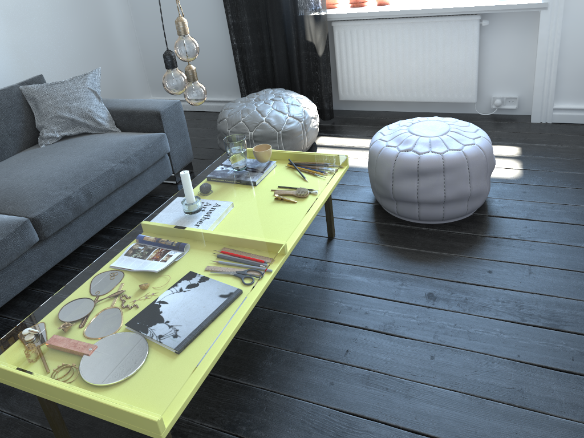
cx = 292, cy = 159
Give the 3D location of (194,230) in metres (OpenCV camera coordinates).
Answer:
(-1.25, 0.92, 6.48)

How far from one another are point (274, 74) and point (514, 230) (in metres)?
2.12

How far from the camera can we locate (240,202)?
11749 millimetres

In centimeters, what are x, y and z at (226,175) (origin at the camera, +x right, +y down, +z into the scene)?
(-159, 41, 1210)

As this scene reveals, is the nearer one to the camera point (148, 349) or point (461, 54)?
point (461, 54)

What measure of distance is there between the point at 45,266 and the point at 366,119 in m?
2.35

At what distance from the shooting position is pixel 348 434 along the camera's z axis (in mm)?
1452

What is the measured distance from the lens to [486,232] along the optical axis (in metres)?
2.27

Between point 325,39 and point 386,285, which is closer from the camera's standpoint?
point 386,285

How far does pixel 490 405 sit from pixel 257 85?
112 inches

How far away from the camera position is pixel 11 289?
209 centimetres

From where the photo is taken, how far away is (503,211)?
2.40 metres

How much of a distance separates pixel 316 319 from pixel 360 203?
0.86 meters

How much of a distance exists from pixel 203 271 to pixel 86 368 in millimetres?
2997

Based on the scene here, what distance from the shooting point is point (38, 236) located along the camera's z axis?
2.18 metres

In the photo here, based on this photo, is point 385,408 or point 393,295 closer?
point 385,408

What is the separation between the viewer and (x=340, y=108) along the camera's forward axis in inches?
156

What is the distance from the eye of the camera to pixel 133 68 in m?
4.31

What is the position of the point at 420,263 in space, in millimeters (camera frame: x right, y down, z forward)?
(543, 442, 2121)

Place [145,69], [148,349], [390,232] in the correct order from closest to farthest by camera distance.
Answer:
[390,232] < [145,69] < [148,349]

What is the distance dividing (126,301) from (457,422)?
35.0 ft

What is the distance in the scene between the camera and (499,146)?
3.04 m

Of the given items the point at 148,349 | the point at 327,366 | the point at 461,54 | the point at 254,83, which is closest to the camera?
the point at 327,366
